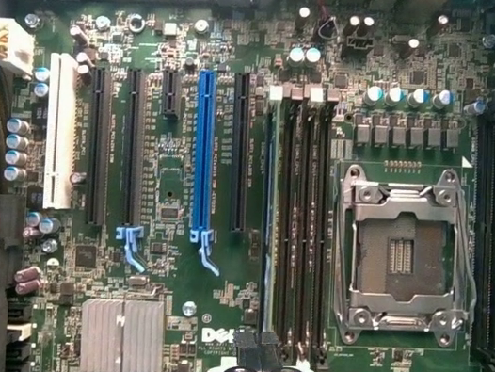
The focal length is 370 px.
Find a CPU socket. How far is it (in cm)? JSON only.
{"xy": [401, 253], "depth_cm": 21.5}
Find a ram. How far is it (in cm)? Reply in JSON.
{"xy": [267, 225], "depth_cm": 20.2}
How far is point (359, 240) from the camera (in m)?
0.213
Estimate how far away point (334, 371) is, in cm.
21.4
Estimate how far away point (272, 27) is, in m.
0.219
